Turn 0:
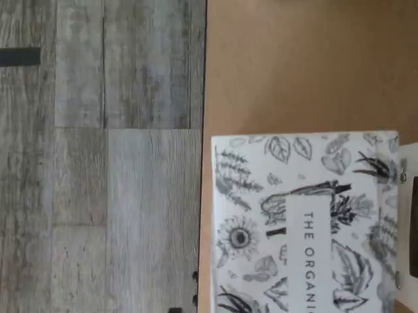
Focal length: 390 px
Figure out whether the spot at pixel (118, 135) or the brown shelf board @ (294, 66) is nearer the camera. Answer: brown shelf board @ (294, 66)
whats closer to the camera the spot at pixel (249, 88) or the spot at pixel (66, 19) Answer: spot at pixel (249, 88)
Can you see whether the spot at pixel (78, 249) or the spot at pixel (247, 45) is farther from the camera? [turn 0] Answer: spot at pixel (78, 249)
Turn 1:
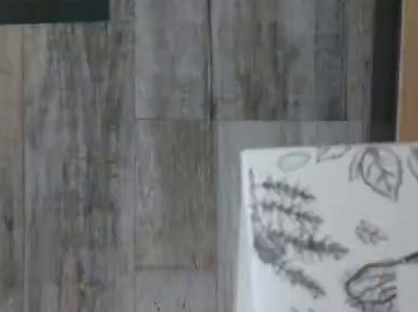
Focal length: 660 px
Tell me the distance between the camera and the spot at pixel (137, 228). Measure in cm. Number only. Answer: 42.7
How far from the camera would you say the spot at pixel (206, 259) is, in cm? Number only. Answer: 42.4
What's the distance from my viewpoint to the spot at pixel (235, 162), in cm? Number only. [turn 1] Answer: 42.5
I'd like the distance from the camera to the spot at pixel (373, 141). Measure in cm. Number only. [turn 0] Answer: 13.3
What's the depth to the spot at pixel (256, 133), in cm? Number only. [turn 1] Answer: 42.4
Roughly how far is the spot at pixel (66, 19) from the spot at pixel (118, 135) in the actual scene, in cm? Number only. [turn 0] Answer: 12.8
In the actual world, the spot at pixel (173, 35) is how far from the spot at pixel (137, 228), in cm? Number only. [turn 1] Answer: 12.6
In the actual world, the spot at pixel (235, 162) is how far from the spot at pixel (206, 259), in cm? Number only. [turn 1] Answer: 6.6
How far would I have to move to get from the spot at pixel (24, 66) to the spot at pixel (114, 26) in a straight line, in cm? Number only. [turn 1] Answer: 6.3
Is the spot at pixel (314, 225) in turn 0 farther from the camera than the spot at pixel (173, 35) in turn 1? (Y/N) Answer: N.
